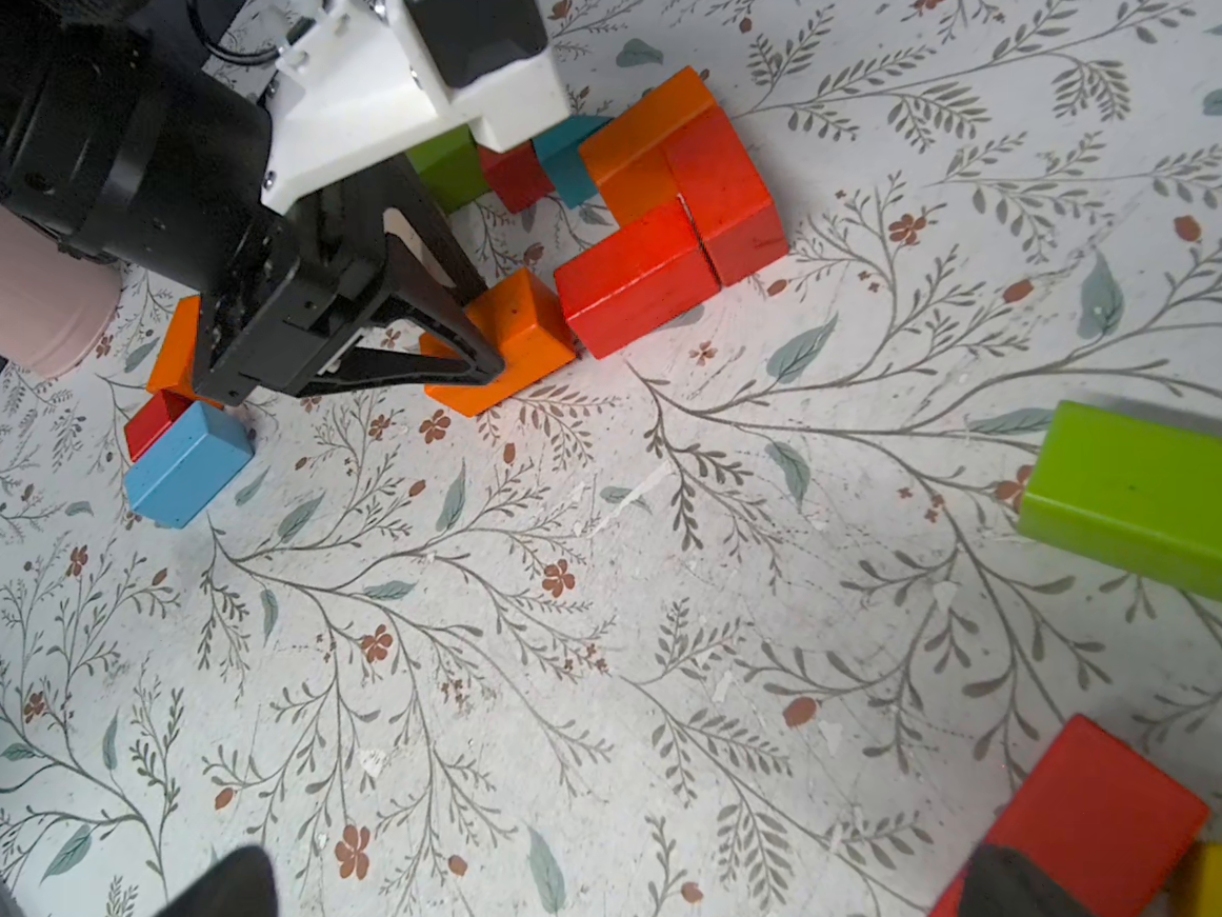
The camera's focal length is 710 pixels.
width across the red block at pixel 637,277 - 39 millimeters
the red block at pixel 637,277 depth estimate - 276 millimeters
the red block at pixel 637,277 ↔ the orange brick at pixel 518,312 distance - 53 millimeters
